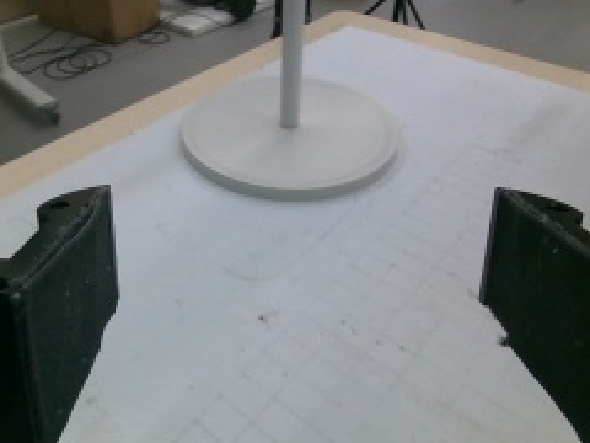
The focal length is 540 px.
range the point at column 33, row 111 to the point at column 374, row 235 (centimetres): 165.1
the point at column 33, row 111 depth from viewpoint (centimetres): 171.8
distance camera to the point at column 141, row 424 (centimetres): 28.9
